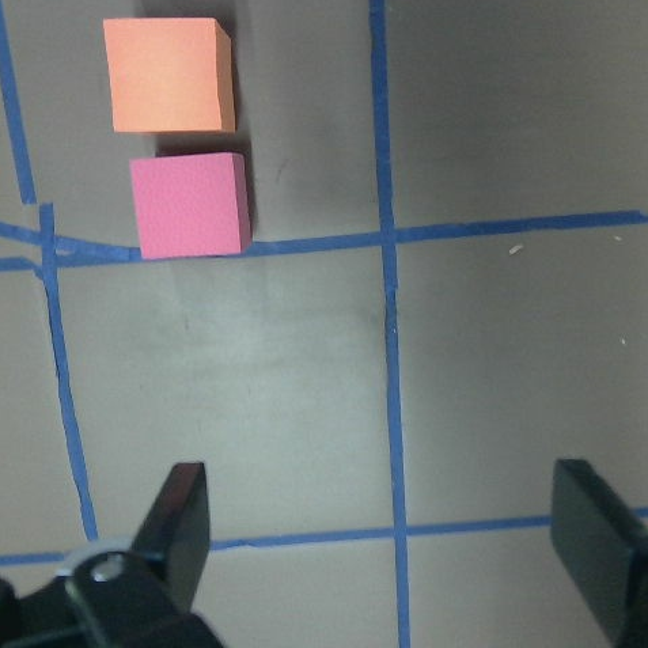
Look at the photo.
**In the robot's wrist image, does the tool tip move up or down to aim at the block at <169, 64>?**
In the picture, up.

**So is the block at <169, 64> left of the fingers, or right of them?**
Looks like left.

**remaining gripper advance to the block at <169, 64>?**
234 millimetres in the pointing direction.

